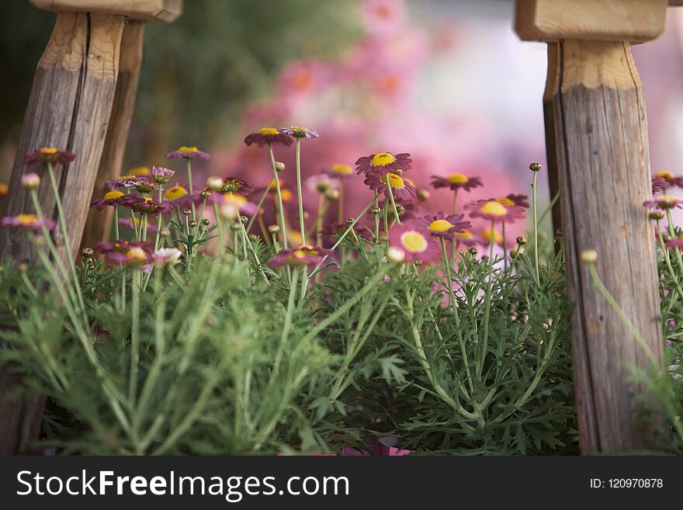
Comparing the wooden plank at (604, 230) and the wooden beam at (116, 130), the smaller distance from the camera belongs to the wooden plank.
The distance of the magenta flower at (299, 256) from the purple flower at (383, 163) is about 11.5 centimeters.
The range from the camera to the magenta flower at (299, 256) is 60.5 centimeters.
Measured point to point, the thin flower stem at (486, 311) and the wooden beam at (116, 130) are 34.9 centimeters apart.
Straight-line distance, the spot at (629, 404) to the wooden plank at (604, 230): 11.7 centimeters.
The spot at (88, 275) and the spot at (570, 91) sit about 37.2 centimeters from each other.
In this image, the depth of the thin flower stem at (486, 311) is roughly 65.9 centimeters.
